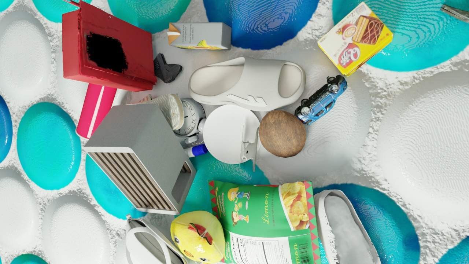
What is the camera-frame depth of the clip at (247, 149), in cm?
72.5
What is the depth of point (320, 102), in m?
0.64
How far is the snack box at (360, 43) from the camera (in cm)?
62.4
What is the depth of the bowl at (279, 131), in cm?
69.0
